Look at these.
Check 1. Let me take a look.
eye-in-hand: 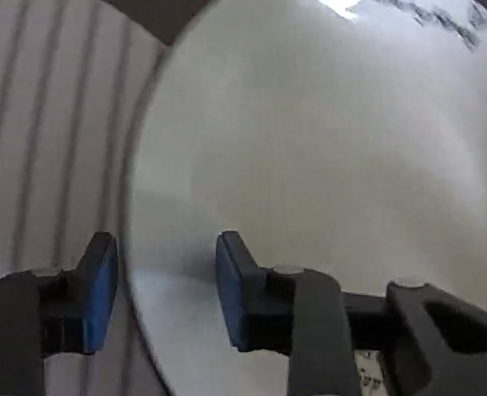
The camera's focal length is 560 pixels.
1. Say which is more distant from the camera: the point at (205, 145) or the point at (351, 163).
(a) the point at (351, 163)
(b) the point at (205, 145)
(a)
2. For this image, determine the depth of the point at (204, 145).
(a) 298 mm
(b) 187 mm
(b)
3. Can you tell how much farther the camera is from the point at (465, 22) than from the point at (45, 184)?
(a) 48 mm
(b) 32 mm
(a)
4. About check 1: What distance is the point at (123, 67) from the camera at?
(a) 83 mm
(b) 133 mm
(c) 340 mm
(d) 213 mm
(d)
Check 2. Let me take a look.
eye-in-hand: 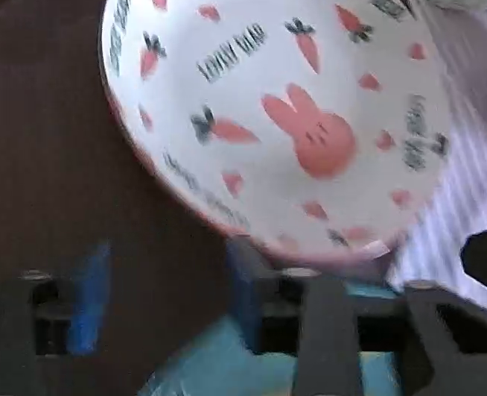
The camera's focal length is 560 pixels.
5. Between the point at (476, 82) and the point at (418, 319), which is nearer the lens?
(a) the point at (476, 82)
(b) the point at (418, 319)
(b)
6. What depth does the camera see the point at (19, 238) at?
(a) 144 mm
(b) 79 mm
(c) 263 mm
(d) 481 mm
(c)
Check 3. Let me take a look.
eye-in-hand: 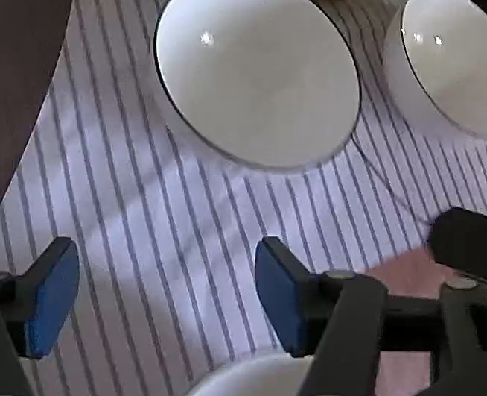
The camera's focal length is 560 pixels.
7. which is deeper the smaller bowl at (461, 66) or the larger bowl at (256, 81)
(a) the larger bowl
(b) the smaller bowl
(b)
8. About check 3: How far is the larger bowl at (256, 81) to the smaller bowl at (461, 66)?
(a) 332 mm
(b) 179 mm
(b)
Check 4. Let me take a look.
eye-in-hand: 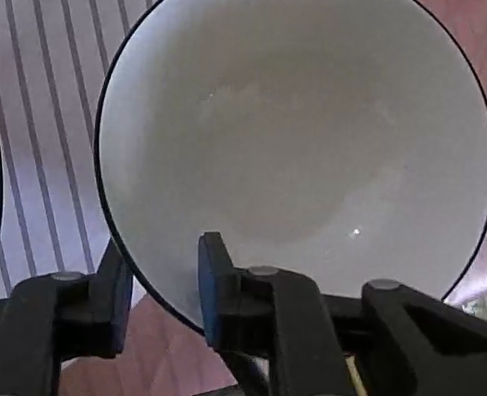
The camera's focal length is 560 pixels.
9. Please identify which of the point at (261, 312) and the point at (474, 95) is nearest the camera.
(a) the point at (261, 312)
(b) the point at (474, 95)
(a)
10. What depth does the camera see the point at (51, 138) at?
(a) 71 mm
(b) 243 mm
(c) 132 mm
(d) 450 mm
(b)
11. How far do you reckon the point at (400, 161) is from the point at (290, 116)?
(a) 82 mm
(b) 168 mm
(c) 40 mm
(c)
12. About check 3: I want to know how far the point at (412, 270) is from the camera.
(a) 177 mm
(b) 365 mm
(b)
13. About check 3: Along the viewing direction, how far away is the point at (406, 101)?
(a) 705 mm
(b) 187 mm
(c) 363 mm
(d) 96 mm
(c)
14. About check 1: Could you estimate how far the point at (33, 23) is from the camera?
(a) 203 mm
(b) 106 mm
(a)
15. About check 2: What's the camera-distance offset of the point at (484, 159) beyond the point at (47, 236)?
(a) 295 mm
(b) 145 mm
(b)
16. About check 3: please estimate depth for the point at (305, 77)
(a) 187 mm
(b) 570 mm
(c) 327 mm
(c)
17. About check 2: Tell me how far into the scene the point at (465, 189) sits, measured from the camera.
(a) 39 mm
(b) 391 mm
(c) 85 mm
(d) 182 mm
(b)
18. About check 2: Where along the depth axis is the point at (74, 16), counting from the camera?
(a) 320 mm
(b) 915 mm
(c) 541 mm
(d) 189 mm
(a)
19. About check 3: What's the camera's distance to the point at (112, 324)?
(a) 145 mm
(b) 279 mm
(b)
